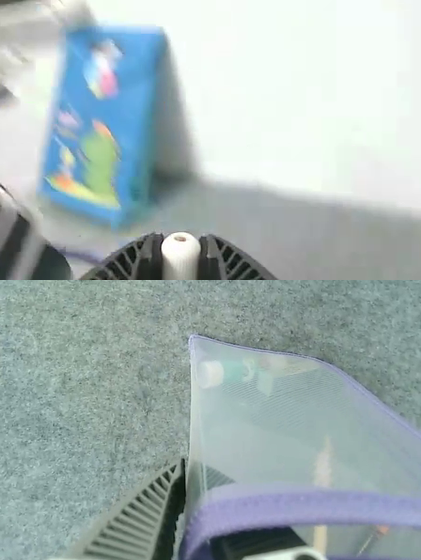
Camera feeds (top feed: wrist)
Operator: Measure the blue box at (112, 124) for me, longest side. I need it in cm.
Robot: ~27.4 centimeters.
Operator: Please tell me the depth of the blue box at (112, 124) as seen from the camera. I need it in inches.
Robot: ~23.5 inches.
